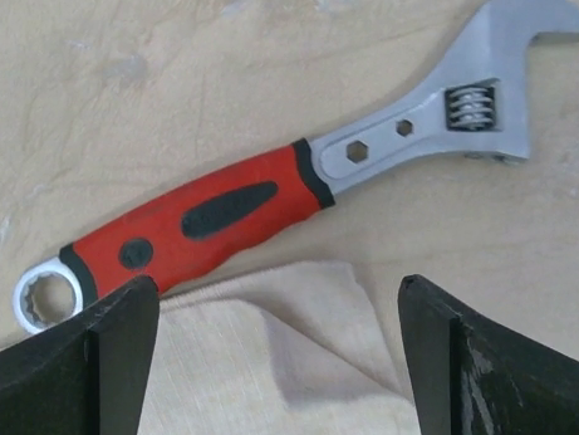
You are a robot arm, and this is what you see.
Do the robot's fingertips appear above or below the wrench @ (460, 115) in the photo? below
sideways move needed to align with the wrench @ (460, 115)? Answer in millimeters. right by 71 mm
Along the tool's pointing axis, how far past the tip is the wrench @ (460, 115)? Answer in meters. approximately 0.087 m
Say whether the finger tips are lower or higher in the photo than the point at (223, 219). lower
